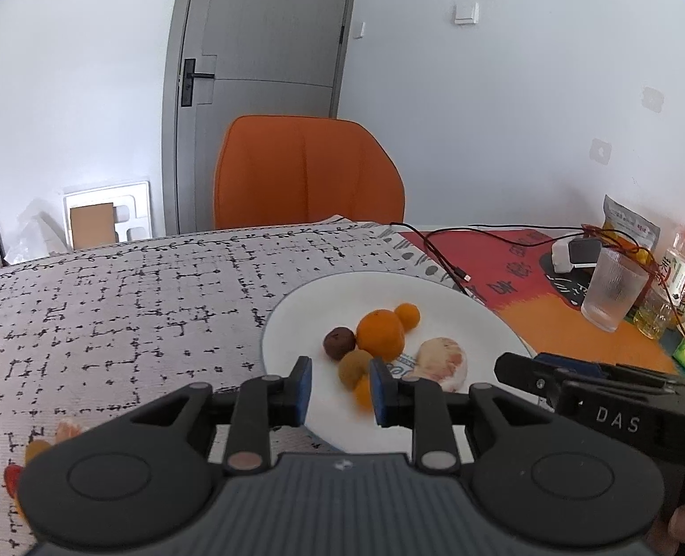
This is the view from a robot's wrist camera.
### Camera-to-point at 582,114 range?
roughly 0.564 m

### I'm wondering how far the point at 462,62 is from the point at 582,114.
roughly 0.460 m

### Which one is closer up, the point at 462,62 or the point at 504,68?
the point at 504,68

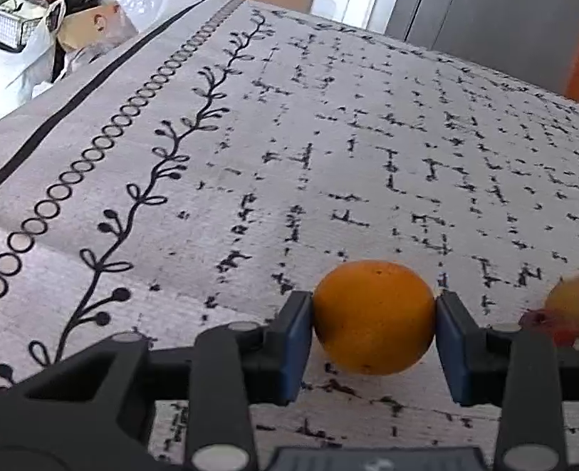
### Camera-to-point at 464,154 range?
roughly 0.312 m

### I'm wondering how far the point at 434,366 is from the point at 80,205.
roughly 0.149 m

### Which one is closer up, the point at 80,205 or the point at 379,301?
the point at 379,301

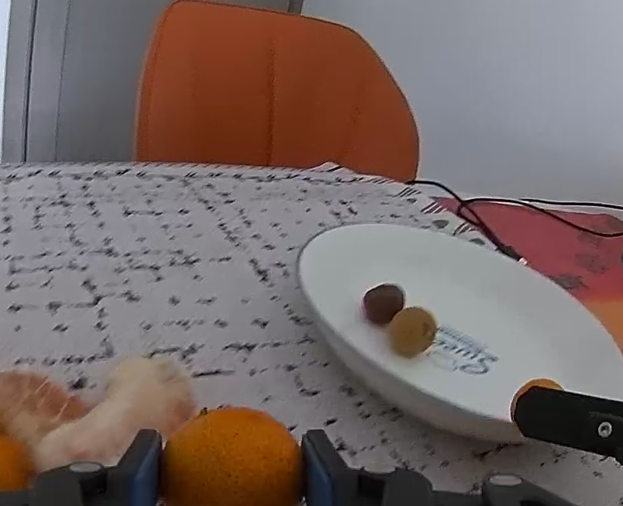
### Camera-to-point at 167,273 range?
roughly 0.335 m

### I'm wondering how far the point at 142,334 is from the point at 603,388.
roughly 0.252 m

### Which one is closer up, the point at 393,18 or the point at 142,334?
the point at 142,334

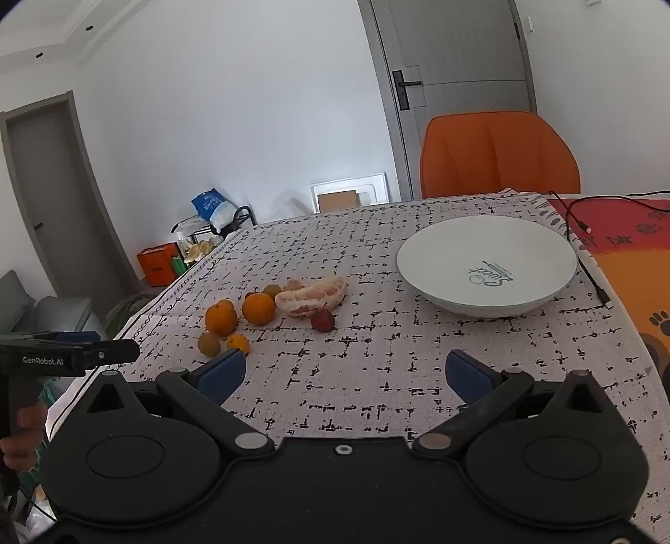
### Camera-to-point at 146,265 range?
roughly 2.335 m

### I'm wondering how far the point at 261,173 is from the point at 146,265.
roughly 1.385 m

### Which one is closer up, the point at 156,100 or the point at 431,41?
the point at 431,41

